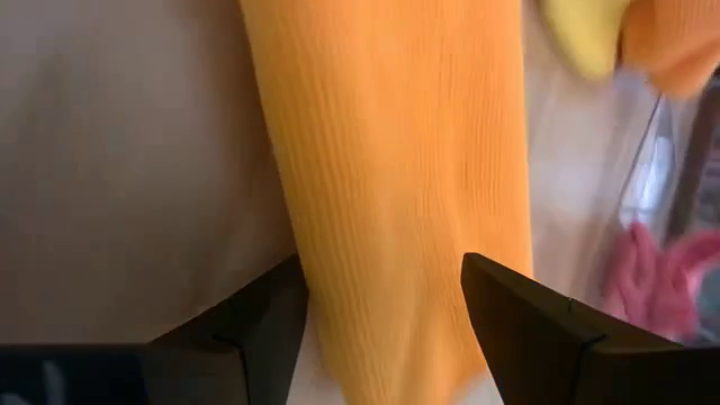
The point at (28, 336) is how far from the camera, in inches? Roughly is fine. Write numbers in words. three inches
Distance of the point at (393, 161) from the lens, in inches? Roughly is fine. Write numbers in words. four inches
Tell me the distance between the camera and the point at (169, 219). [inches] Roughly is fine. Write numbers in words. three inches
